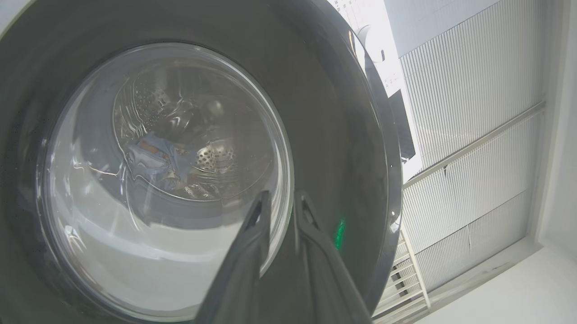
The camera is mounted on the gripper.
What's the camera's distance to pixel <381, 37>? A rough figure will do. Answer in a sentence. Seen from the camera, pixel <381, 37> lies at a depth of 12 inches.
